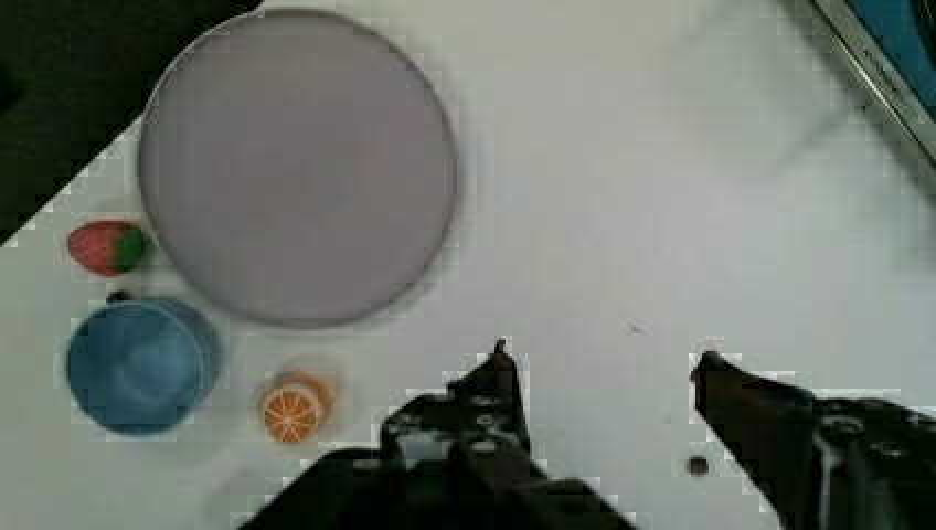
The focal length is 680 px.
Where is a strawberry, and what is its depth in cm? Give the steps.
Position in the image: (104, 246)
Edges: (107, 221), (107, 277)
Apparent size = 277 - 221 = 56 px
Real size ≈ 4.1 cm
Depth = focal length × real size / apparent size = 680 × 4.1 / 56 = 49.8 cm
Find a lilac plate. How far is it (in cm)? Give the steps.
Position in the image: (299, 166)
Edges: (137, 167), (458, 167)
Apparent size = 458 - 137 = 321 px
Real size ≈ 24.1 cm
Depth = focal length × real size / apparent size = 680 × 24.1 / 321 = 51.1 cm
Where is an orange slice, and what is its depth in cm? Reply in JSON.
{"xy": [294, 407], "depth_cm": 50.3}
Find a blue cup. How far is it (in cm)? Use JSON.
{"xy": [137, 365], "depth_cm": 52.2}
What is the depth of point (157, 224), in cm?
52.1
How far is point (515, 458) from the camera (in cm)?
10.8
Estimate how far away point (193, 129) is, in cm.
52.0
